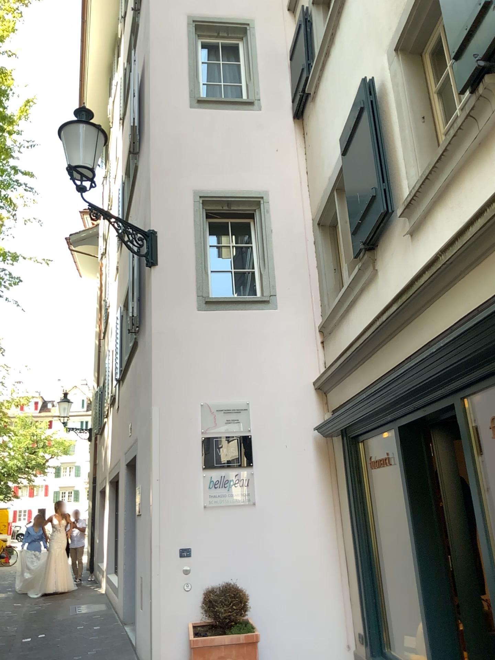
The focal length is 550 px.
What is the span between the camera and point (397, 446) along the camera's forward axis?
4098 millimetres

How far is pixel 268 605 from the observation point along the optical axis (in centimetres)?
463

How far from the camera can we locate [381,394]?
354cm

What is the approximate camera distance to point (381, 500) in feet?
15.1

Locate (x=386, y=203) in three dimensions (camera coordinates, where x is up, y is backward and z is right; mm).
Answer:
(851, -3758, 945)

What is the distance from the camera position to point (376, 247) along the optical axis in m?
4.11

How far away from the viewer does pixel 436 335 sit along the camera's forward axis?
2.91 meters

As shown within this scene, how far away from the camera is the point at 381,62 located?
158 inches

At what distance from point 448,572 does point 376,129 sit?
3.17 m

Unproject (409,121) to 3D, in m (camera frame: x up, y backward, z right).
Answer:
(1.39, -3.69, 1.08)

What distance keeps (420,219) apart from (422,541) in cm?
220

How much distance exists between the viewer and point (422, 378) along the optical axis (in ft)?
10.1

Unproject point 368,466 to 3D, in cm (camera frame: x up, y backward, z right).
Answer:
(-118, -467, 102)

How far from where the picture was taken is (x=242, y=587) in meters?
4.64

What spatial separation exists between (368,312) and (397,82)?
164 cm
